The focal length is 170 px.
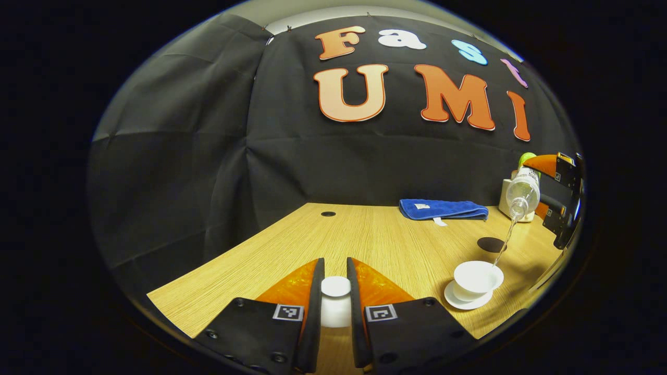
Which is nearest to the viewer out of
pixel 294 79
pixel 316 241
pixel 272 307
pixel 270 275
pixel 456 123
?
pixel 272 307

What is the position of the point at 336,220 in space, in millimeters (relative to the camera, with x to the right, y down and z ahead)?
(8, 115, 564)

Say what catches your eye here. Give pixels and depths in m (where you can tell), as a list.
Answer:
- dark round coaster (491, 244)
- table (375, 239): 0.414 m
- folded blue cloth (443, 209): 0.527 m
- white teacup lid (335, 287): 0.097 m
- white box (506, 200)

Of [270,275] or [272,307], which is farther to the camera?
[270,275]

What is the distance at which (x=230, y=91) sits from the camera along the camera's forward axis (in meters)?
0.446

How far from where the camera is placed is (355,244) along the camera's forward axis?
1.281 ft

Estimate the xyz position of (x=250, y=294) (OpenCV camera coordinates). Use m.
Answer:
(-0.130, 0.182, 0.185)

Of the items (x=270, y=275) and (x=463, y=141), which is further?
(x=463, y=141)

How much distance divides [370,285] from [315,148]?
646 millimetres

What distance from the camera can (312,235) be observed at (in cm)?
43.4

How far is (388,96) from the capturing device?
53.8 cm

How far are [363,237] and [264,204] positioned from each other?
49.0 centimetres

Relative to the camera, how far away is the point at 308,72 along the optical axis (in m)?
0.567

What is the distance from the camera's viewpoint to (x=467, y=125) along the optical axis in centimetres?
46.7

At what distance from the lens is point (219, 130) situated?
455 millimetres

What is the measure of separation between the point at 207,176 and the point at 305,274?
1.741 feet

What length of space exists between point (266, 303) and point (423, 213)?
0.600 meters

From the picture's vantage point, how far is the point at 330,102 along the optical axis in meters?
0.602
